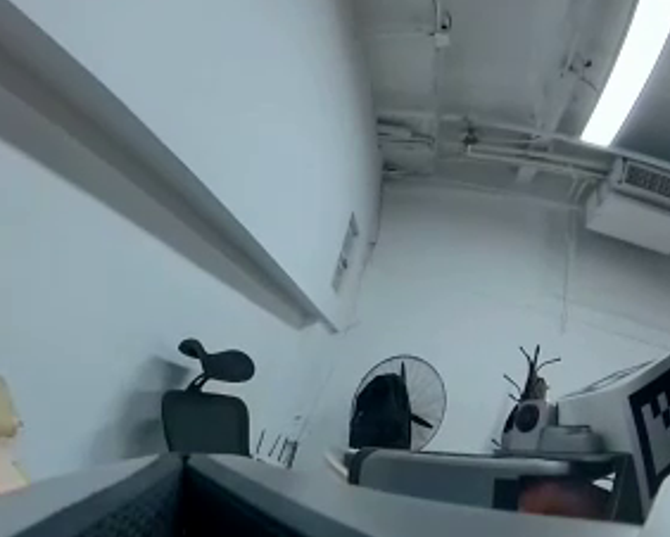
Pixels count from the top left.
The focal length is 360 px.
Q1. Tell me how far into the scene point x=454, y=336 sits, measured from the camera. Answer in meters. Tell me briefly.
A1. About 3.28m from the camera.

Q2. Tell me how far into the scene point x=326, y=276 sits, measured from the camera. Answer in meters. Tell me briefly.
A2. About 2.47m from the camera.

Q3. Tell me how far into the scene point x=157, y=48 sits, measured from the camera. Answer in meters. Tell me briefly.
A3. About 0.66m from the camera.

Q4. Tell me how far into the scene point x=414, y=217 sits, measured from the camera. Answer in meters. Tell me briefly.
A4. About 3.86m from the camera.

